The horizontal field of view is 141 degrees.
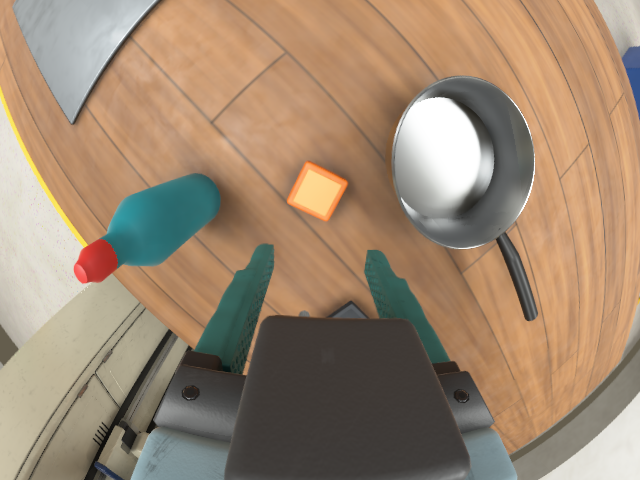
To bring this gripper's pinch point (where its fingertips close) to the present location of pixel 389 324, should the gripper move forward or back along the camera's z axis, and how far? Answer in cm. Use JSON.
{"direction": "back", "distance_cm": 12.1}

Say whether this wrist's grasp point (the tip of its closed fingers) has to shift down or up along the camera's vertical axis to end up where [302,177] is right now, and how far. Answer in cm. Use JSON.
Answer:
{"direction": "up", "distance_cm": 7.8}

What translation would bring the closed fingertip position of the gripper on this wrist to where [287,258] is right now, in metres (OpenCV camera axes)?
(-0.041, 0.011, 0.160)

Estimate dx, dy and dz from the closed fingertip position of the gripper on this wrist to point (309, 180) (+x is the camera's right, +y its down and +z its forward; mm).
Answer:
(-11, -75, 99)

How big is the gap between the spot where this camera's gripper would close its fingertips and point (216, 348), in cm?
10.1

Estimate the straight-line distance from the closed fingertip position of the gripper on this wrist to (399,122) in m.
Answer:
0.14

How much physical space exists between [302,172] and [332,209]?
52 mm

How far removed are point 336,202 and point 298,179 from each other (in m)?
0.05

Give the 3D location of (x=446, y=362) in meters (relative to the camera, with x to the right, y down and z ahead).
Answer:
(0.043, 0.041, 0.073)

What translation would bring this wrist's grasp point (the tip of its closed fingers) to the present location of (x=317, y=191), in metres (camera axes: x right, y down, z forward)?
(-0.003, -0.063, 0.103)

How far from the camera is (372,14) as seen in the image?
0.22 m

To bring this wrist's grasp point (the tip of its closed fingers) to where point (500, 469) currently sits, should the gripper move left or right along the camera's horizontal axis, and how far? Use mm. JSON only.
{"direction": "right", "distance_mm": 38}

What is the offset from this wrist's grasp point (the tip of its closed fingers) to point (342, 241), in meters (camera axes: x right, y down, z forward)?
(0.028, -0.010, 0.152)

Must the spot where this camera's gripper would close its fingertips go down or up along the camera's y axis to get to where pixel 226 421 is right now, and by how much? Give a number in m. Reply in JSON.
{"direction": "down", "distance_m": 0.027}

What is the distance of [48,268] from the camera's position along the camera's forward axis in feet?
4.26

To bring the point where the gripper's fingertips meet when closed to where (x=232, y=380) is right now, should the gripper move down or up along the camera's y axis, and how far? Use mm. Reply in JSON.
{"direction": "down", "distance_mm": 23}

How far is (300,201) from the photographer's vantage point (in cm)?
27.5

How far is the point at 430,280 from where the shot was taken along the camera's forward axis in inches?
13.54

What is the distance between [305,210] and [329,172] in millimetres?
49

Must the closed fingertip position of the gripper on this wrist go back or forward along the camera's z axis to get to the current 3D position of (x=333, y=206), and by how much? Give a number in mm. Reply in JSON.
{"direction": "forward", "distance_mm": 113}
